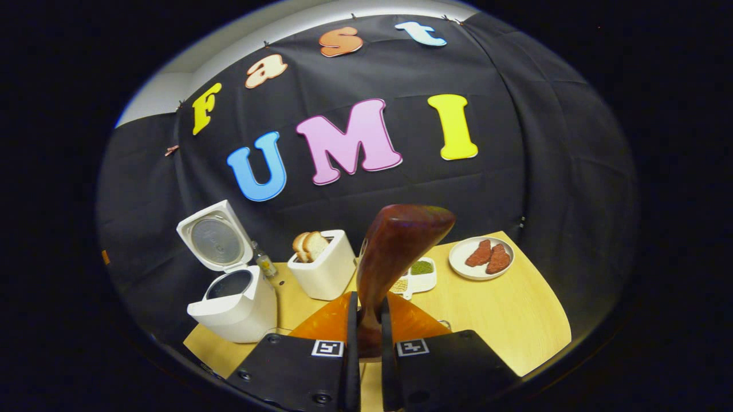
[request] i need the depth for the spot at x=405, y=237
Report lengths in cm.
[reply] Close to 7.7cm.
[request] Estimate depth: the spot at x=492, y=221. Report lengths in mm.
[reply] Its depth is about 676mm.
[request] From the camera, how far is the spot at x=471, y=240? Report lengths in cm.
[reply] Somewhere near 51.9cm.
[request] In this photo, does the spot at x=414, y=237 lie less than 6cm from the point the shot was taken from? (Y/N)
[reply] N
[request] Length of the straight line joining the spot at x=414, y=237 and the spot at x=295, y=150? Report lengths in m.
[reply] Just about 0.716m.
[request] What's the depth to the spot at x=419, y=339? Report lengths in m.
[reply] The depth is 0.064m.
